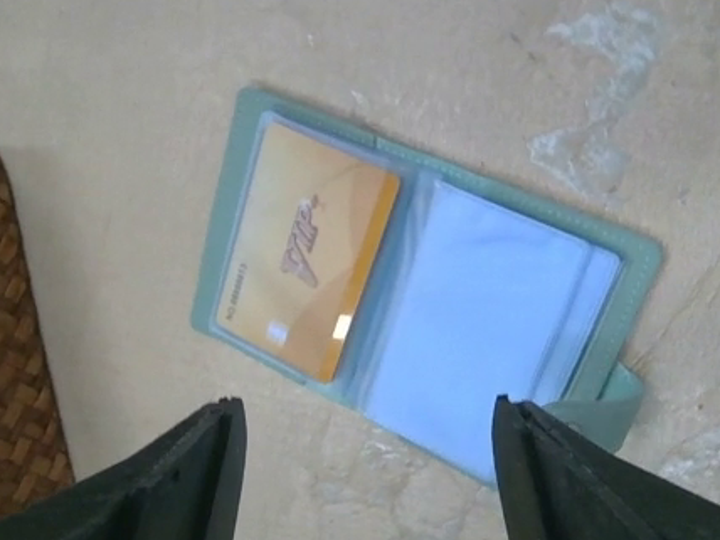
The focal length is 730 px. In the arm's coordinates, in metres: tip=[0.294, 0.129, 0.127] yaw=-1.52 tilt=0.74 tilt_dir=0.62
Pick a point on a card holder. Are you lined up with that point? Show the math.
Card holder: pixel (423, 290)
Going straight down, the gripper lands at: (513, 318)
Gap right in the image ~ -0.033 m
Gap up in the image ~ 0.008 m
Image right, in the arm's axes = (cos(yaw), sin(yaw)) = (cos(-1.52), sin(-1.52)) = (0.051, -0.999)
Image up, in the arm's axes = (-sin(yaw), cos(yaw)) = (0.999, 0.051)
Move = gap right * image right + gap up * image up = -0.033 * (0.051, -0.999) + 0.008 * (0.999, 0.051) = (0.006, 0.033) m
Target = tip + move = (0.294, 0.129) + (0.006, 0.033) = (0.300, 0.162) m
Length of the move = sqrt(0.006**2 + 0.033**2) = 0.034 m
Lined up (within 0.02 m)? 0.034 >= 0.02, so no
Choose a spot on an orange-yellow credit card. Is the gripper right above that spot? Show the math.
Orange-yellow credit card: pixel (320, 201)
Going straight down, the gripper lands at: (513, 318)
Gap right in the image ~ -0.069 m
Gap up in the image ~ 0.039 m
Image right, in the arm's axes = (cos(yaw), sin(yaw)) = (cos(-1.52), sin(-1.52)) = (0.051, -0.999)
Image up, in the arm's axes = (-sin(yaw), cos(yaw)) = (0.999, 0.051)
Move = gap right * image right + gap up * image up = -0.069 * (0.051, -0.999) + 0.039 * (0.999, 0.051) = (0.035, 0.071) m
Target = tip + move = (0.294, 0.129) + (0.035, 0.071) = (0.329, 0.200) m
Length of the move = sqrt(0.035**2 + 0.071**2) = 0.079 m
Lined up (within 0.02 m)? 0.079 >= 0.02, so no
